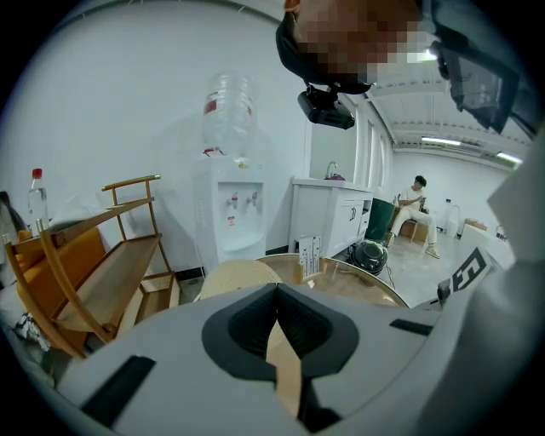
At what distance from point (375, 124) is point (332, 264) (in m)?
3.886

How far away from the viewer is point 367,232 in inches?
74.84

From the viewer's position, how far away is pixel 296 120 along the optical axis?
1.064 metres

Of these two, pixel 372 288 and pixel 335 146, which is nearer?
pixel 372 288

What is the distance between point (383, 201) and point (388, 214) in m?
0.252

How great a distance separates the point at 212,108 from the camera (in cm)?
44.1

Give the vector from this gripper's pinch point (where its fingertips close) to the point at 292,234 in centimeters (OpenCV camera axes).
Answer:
(20.1, 10.6, 120.3)

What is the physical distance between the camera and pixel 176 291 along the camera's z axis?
26.41 inches

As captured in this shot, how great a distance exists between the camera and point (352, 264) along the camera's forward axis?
1.100m

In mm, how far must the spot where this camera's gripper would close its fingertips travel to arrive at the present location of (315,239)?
313

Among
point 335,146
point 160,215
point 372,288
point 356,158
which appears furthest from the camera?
point 356,158

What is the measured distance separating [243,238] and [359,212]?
1.210 meters

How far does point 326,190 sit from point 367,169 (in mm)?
2580

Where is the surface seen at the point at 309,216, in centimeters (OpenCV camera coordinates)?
(32.6, -2.3, 109.8)

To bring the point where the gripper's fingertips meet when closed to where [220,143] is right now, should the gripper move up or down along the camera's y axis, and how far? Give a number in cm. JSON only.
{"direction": "up", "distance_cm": 39.4}

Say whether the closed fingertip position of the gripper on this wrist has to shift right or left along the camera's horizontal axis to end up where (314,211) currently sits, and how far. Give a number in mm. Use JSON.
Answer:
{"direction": "right", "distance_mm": 347}

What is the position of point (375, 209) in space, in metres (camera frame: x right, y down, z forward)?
(1.521, -0.151, 1.584)

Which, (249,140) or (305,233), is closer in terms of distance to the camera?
(249,140)

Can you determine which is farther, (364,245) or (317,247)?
(364,245)

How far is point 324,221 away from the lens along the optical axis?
97.3 centimetres

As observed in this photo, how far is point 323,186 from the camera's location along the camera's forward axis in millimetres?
939

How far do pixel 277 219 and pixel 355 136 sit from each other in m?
2.246

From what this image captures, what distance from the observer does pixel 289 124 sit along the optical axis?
1.035m

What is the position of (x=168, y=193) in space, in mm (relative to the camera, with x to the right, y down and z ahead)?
(-682, -168, 698)

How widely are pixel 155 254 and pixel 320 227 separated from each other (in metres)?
1.256

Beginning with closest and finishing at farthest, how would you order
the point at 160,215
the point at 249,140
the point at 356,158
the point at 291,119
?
the point at 249,140
the point at 160,215
the point at 291,119
the point at 356,158

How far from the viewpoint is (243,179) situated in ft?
1.776
